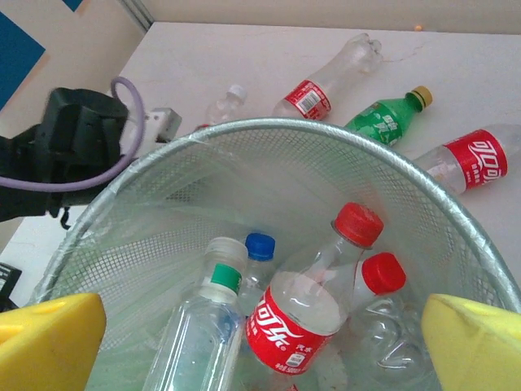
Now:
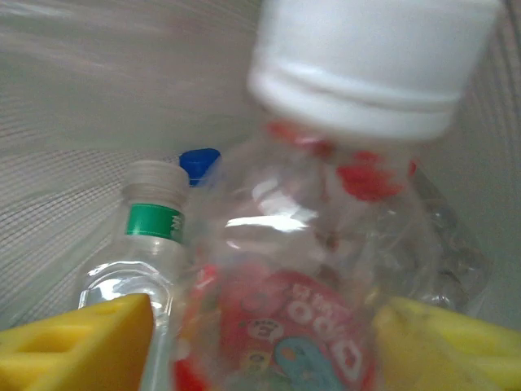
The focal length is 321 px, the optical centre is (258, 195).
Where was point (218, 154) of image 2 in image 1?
[273, 240]
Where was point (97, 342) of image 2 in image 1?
on the gripper
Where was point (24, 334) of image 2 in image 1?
on the gripper
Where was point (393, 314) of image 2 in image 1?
on the gripper
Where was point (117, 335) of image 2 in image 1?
on the gripper
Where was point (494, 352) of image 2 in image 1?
on the gripper
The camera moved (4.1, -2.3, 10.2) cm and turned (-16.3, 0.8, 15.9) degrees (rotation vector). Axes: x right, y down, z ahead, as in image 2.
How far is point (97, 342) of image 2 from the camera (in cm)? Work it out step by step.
Match in image 1: it moves with the camera, so can't triangulate
Depth by eye ≈ 6.5 cm
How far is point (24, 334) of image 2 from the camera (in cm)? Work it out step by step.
Match in image 1: it moves with the camera, so can't triangulate
Depth by eye ≈ 6.7 cm
